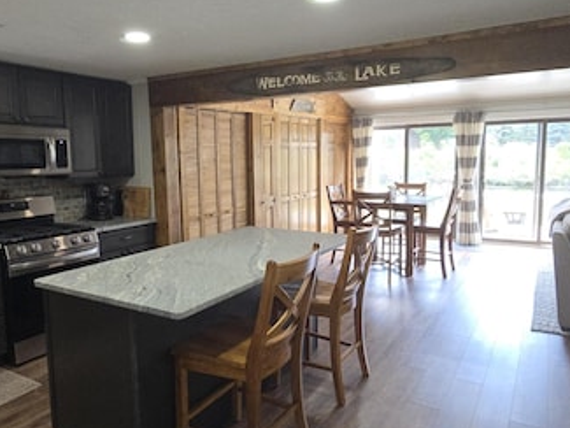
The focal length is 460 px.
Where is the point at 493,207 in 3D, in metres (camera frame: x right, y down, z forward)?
(3.18, -0.10, 7.13)

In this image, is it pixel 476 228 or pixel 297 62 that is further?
pixel 476 228

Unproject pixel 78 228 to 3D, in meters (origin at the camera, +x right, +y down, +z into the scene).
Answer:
(-1.67, 0.12, 3.68)

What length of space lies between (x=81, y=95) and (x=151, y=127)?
0.65 m

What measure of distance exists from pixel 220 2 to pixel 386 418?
2.33m

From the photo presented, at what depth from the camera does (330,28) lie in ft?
8.95

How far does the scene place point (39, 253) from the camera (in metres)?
3.30

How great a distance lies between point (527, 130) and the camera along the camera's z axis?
6707 mm

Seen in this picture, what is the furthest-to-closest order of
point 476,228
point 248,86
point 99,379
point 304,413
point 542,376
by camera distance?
point 476,228 > point 248,86 > point 542,376 > point 304,413 > point 99,379

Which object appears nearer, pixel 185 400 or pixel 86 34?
pixel 185 400

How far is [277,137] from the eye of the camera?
5.77 meters

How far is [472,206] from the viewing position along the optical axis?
6921 millimetres

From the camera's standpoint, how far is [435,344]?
3456 mm

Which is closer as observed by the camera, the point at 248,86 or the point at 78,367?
the point at 78,367

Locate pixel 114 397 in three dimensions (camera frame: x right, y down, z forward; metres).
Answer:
(-0.74, 0.79, 1.99)

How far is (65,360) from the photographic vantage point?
2145mm

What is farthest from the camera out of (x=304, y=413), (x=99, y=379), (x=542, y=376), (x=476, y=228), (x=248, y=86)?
(x=476, y=228)

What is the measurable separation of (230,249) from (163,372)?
883mm

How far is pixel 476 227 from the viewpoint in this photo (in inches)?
274

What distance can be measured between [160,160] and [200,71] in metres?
0.93

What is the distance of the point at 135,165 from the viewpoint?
14.7ft

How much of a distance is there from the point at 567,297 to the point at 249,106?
356cm

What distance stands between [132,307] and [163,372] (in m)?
0.45
